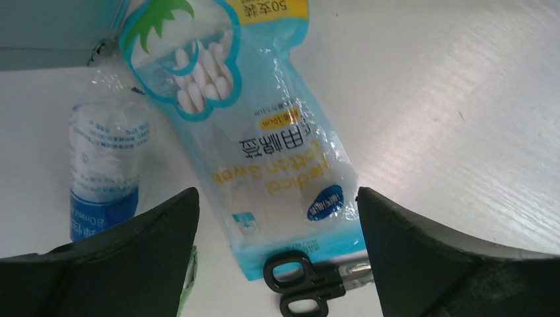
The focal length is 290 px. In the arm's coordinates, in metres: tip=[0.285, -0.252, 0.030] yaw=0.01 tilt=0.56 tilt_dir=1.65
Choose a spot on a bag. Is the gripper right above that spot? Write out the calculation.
Bag: at (265, 145)
Where the gripper would land: (278, 192)
Offset right in the image ≈ -0.006 m
Offset up in the image ≈ 0.027 m
Image right, in the arm's axes = (cos(yaw), sin(yaw)) = (cos(0.01), sin(0.01)) = (1.000, 0.010)
Image up, in the arm's axes = (-sin(yaw), cos(yaw)) = (-0.010, 1.000)
Move = offset right × image right + offset up × image up = -0.006 × (1.000, 0.010) + 0.027 × (-0.010, 1.000) = (-0.006, 0.027) m
Goal = tip + move = (0.285, -0.252) + (-0.006, 0.027) = (0.279, -0.225) m
Distance to move = √((-0.006)² + 0.027²) = 0.028 m
Lined up (within 0.02 m)? 0.028 ≥ 0.02, so no
